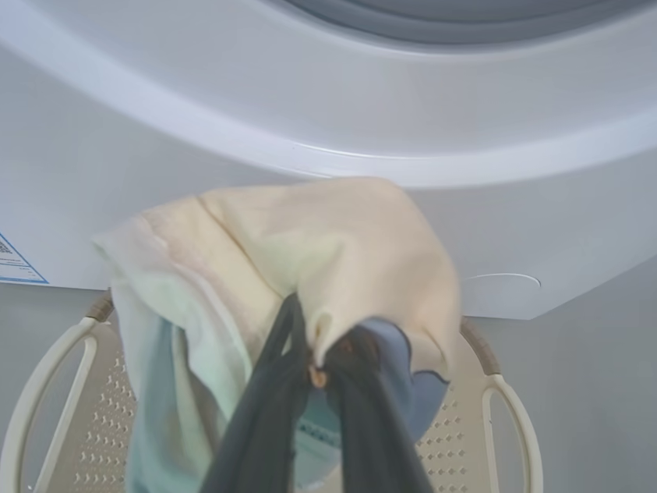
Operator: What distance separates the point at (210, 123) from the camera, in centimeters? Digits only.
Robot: 18.0
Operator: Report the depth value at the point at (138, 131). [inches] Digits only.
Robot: 6.7
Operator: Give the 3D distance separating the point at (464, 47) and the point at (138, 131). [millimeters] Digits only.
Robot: 149
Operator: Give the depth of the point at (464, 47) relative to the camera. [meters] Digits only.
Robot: 0.159
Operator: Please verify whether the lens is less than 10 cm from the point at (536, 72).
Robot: nope
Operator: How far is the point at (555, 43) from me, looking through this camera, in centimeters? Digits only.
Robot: 16.1
